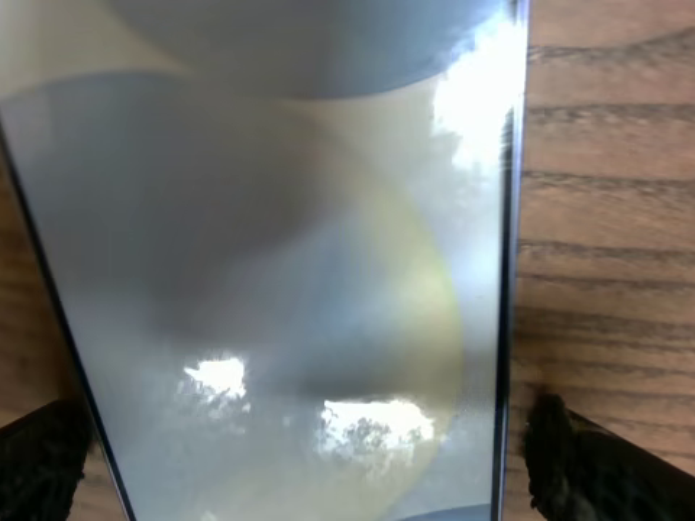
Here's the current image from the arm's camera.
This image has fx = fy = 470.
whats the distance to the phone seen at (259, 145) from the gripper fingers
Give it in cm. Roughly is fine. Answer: The gap is 6cm.
